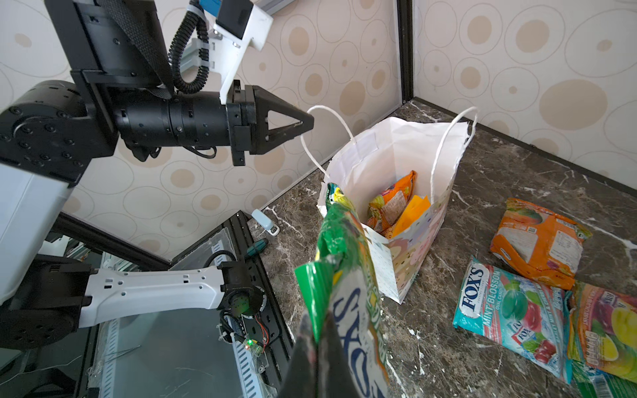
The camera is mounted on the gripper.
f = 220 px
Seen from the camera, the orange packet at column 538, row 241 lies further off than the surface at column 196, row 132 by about 158 millimetres.
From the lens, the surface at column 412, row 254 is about 333 millimetres away.
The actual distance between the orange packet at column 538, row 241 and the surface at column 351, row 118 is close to 587 millimetres.
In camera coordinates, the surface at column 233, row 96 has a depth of 235 millimetres.
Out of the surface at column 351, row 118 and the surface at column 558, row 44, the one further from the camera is the surface at column 351, row 118.
